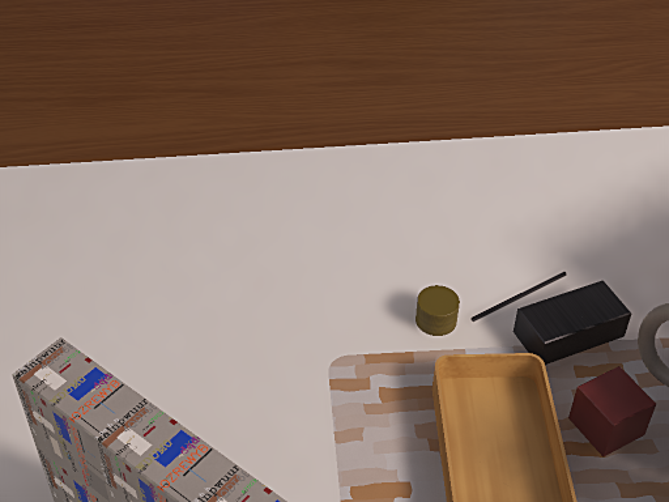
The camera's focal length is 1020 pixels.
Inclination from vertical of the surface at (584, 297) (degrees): 90°
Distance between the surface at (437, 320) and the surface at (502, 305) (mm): 55mm
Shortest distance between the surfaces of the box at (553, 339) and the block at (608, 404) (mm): 38mm
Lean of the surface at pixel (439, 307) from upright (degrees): 89°
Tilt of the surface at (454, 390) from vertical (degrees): 90°
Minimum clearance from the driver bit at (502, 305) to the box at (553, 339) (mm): 20mm
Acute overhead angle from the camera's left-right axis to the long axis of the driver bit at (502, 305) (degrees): 32°
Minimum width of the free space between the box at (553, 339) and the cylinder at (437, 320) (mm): 37mm
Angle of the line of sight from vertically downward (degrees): 46°
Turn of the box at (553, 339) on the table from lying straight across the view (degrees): 24°
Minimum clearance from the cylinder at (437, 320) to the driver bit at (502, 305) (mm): 9mm
